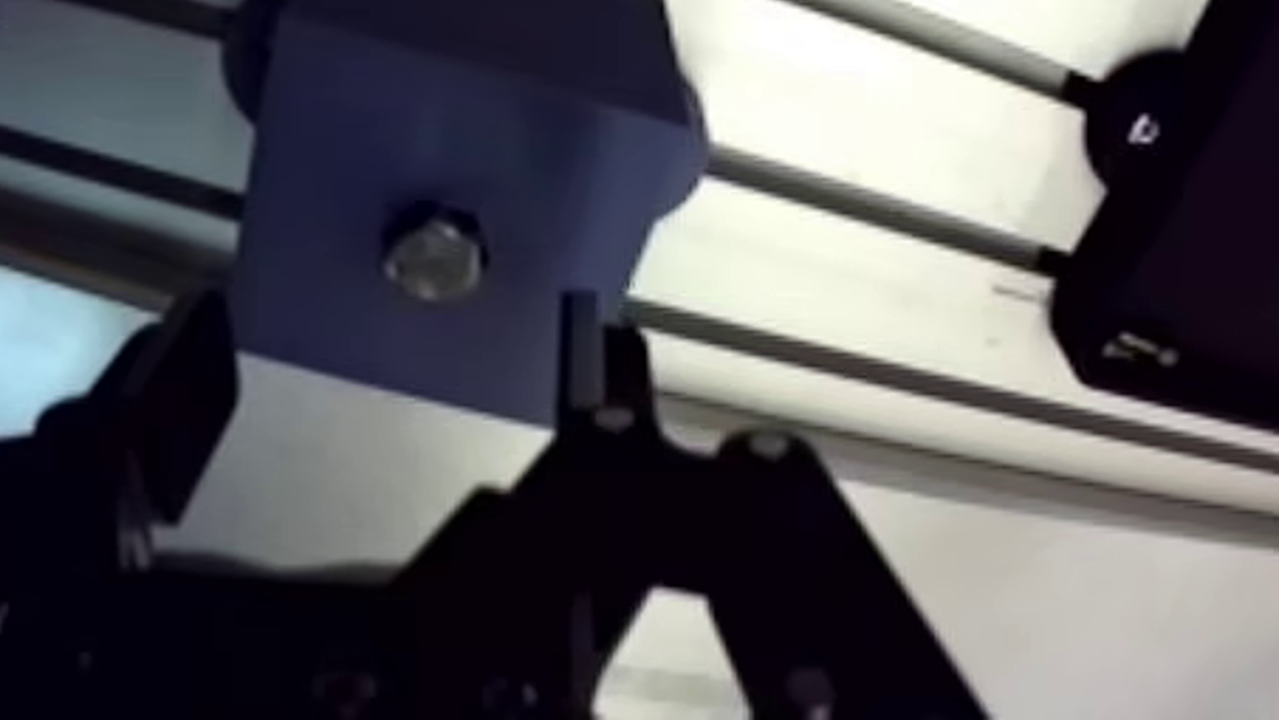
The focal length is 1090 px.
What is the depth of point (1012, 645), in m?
0.36
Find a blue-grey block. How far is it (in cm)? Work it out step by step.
Position in the image: (472, 91)
Edge pixels: (257, 120), (653, 222)
Apparent span = sqrt((653 - 257)^2 + (222 - 120)^2) = 409 px
Physical span: about 7.4 cm
Distance from the camera = focal length * physical span / apparent span = 1090 * 7.4 / 409 = 19.7 cm
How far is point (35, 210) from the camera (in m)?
0.28
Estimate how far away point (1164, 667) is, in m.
0.38
